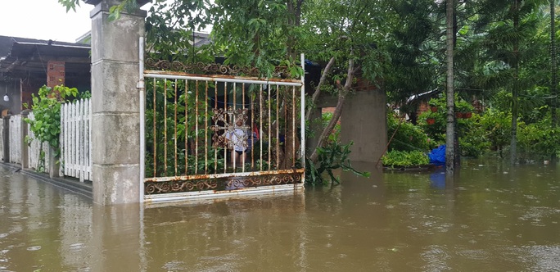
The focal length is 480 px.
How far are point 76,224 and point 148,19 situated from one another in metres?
3.63

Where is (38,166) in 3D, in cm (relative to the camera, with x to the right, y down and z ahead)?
(-482, 61, 969)

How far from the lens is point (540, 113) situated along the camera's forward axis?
17.0 metres

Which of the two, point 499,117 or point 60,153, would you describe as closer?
point 60,153

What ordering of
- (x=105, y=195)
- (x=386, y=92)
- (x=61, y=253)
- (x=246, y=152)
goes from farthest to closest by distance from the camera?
(x=386, y=92), (x=246, y=152), (x=105, y=195), (x=61, y=253)

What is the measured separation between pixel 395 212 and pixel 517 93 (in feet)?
28.4

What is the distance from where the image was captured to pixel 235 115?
7051mm

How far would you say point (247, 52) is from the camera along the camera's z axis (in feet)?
25.2

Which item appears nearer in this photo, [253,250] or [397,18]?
[253,250]

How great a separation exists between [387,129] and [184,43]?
8065 millimetres

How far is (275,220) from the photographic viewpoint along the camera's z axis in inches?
210

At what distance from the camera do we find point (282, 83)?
294 inches

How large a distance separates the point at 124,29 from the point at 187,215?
256 cm

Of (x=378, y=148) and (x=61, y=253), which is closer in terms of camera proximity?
(x=61, y=253)

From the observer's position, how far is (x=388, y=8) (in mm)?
10969

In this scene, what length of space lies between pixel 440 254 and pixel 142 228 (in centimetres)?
289

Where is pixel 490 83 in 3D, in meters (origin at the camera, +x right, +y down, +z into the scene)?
(5.19, -1.28, 11.92)

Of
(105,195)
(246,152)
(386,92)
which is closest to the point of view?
(105,195)

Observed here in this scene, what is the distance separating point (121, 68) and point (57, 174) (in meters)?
3.75

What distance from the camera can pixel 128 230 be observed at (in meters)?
4.82

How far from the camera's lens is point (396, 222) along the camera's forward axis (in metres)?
5.28

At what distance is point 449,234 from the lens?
4.68m

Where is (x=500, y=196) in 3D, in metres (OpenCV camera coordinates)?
(3.35, 0.91, 7.35)
